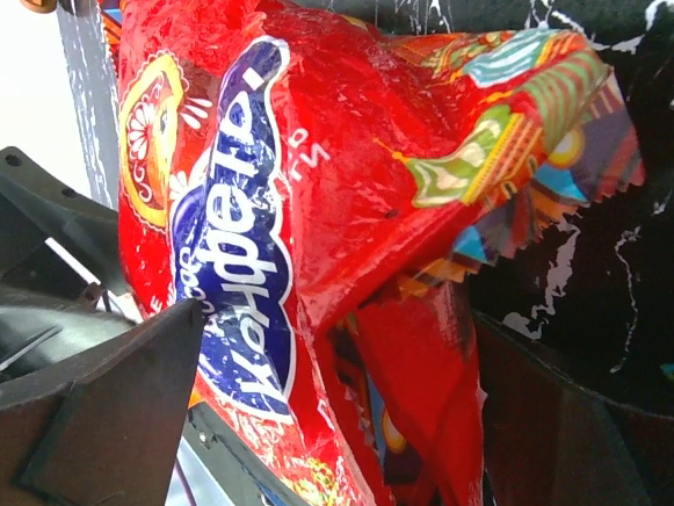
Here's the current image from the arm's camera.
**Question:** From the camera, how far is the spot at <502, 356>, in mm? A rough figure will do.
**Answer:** 109 mm.

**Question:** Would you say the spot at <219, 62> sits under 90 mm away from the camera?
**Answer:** No.

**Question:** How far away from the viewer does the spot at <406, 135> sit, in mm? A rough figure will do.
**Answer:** 88 mm.

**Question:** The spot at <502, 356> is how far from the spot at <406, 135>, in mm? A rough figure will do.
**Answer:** 58 mm.

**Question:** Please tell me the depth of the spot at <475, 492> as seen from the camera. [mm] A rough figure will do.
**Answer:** 112 mm.

